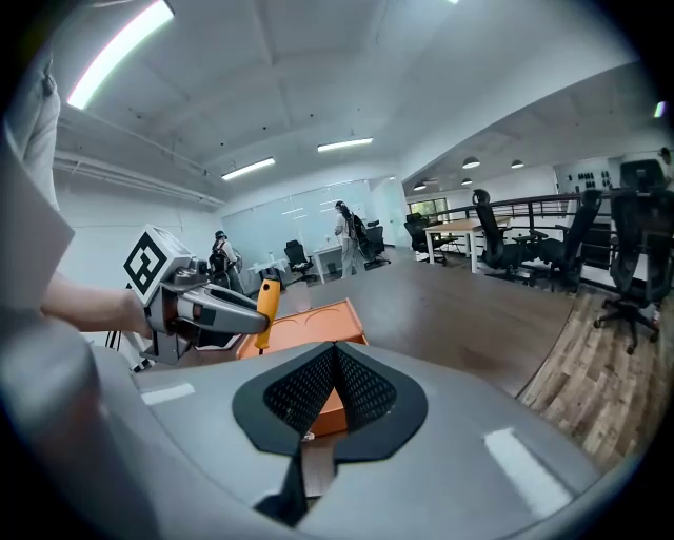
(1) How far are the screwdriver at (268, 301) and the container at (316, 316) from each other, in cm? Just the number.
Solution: 19.5
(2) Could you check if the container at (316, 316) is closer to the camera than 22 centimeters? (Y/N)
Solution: N
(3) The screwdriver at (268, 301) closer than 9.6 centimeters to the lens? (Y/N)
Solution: N
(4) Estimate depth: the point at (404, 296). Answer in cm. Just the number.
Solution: 48.4
